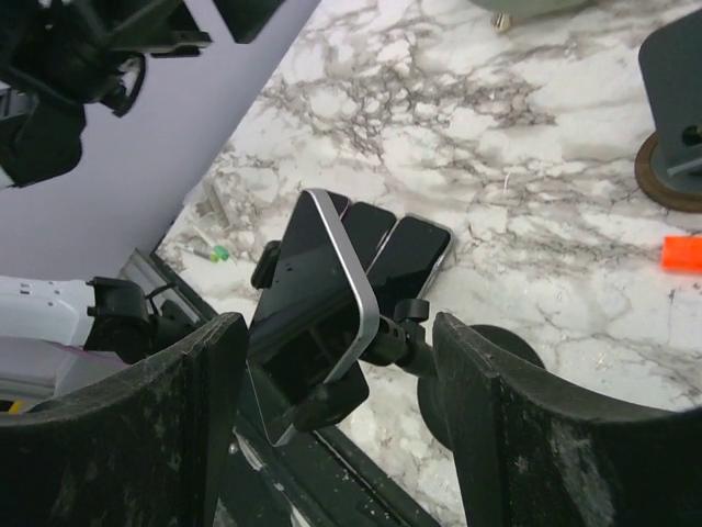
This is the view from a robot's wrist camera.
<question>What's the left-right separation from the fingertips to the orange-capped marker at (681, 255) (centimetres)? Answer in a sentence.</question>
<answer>Taken left-right from the claw, the orange-capped marker at (681, 255) is located 25.0 cm right.</answer>
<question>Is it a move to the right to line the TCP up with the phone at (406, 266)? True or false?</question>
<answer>True</answer>
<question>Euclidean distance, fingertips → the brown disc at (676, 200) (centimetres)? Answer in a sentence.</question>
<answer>The brown disc at (676, 200) sits 33.2 cm from the gripper's fingertips.</answer>
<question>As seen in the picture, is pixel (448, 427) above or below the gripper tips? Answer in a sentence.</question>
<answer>In the picture, pixel (448, 427) is below the gripper tips.</answer>
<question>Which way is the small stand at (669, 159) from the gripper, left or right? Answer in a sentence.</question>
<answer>Measured against the claw, the small stand at (669, 159) lies right.</answer>
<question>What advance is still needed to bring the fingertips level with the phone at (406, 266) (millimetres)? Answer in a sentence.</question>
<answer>The forward offset of the phone at (406, 266) from the gripper's fingertips along the gripper's pointing direction is 209 mm.</answer>
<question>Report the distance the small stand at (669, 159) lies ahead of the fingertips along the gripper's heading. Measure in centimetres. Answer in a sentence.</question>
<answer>The forward distance from the fingertips along the tool axis to the small stand at (669, 159) is 17.2 cm.</answer>
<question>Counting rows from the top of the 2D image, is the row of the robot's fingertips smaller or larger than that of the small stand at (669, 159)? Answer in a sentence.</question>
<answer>The row number is larger for the robot's fingertips.</answer>
